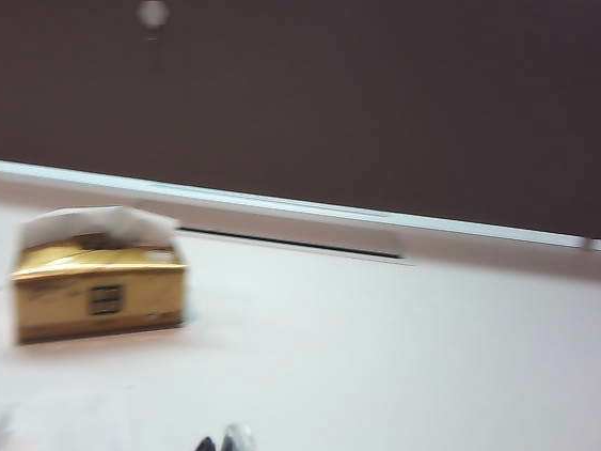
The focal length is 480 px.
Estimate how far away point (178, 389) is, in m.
0.359
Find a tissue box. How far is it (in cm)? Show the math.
Location: (73, 288)
Edges: (95, 244), (105, 332)
Apparent span = sqrt((105 - 95)^2 + (332 - 244)^2) = 89 px
Real span ≈ 7.3 cm
Distance from the camera = focal length * real span / apparent span = 480 * 7.3 / 89 = 39.4 cm
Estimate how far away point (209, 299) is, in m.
0.483
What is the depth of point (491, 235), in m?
0.755
